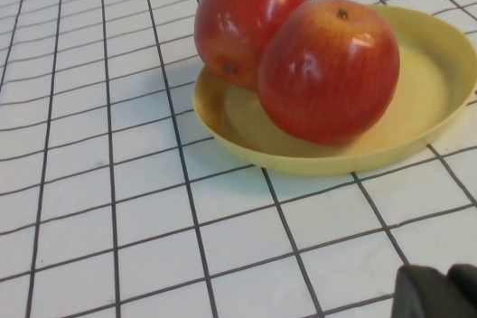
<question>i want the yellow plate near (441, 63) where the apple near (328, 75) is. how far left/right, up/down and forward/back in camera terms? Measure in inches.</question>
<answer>Left: 3.5 inches, down: 0.9 inches, back: 3.1 inches.</answer>
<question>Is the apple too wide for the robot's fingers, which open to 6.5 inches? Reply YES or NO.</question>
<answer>NO.</answer>
